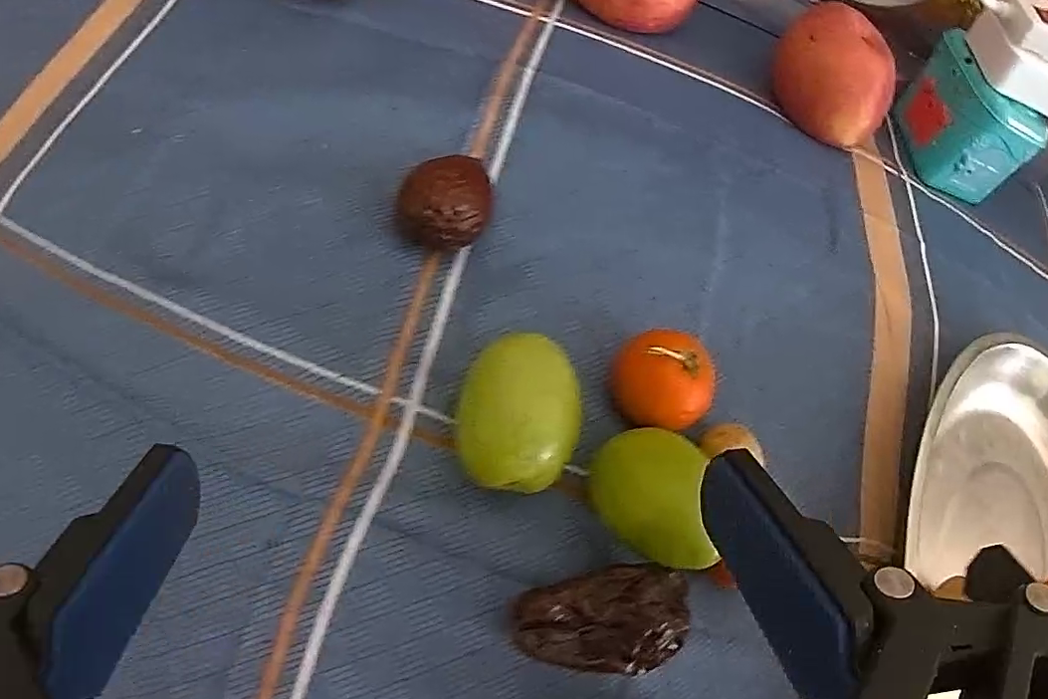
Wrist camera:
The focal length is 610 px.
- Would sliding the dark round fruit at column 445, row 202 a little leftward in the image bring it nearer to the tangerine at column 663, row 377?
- no
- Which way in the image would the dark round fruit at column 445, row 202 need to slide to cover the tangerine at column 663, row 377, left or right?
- right
